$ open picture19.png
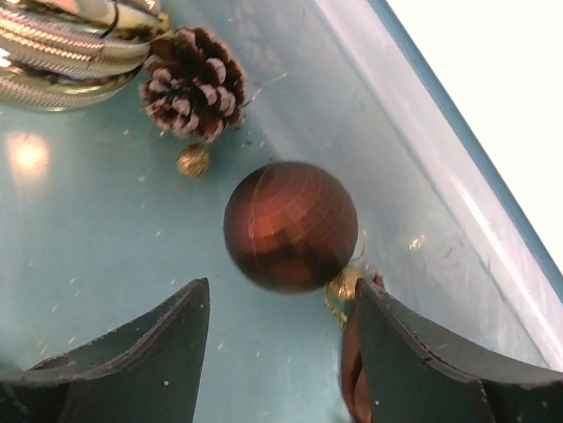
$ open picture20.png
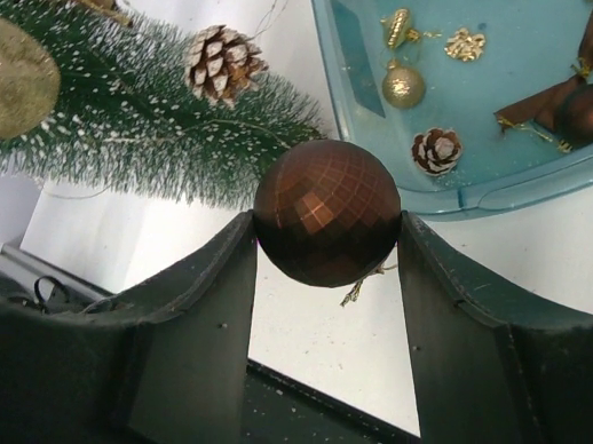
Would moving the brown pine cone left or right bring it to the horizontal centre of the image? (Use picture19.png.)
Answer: right
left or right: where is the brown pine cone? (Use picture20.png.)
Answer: right
